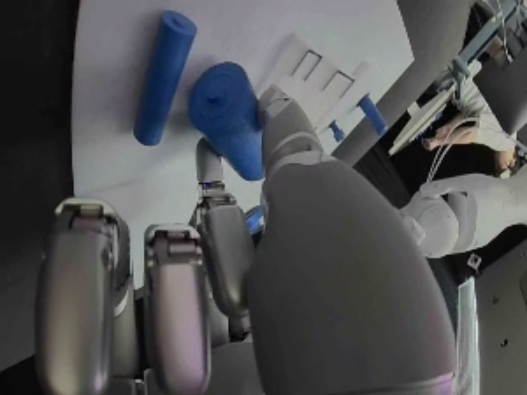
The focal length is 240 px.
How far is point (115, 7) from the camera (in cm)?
6.1
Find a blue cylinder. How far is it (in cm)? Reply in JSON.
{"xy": [174, 35], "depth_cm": 7.2}
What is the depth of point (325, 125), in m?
0.27
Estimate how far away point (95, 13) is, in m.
0.06
